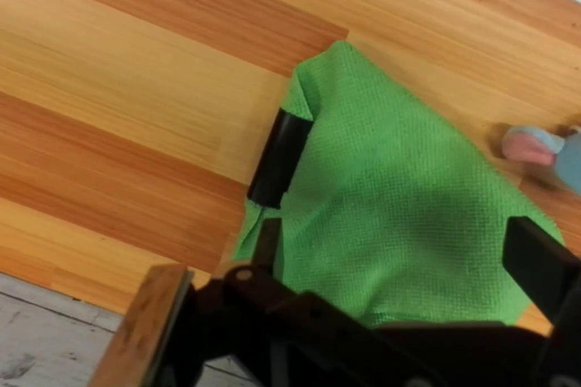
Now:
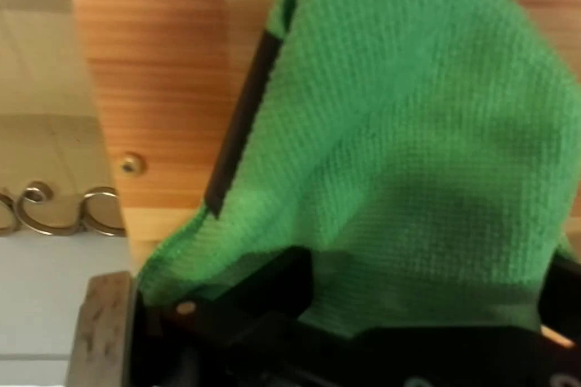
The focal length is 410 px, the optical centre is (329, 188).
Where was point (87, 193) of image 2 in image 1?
out of view
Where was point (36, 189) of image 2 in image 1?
out of view
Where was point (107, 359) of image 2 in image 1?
on the gripper
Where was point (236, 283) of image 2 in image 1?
on the gripper
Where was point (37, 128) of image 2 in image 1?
out of view
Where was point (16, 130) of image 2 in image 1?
out of view
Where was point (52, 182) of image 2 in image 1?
out of view
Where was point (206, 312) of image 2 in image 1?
on the gripper
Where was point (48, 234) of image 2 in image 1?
out of view
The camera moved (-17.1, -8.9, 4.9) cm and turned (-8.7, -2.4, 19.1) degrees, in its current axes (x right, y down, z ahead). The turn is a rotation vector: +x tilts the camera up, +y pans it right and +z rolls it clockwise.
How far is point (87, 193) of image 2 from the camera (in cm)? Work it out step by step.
In image 1: out of view, so can't triangulate
Estimated depth ≈ 24.7 cm
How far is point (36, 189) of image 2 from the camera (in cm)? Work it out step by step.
In image 1: out of view, so can't triangulate
Estimated depth ≈ 24.4 cm
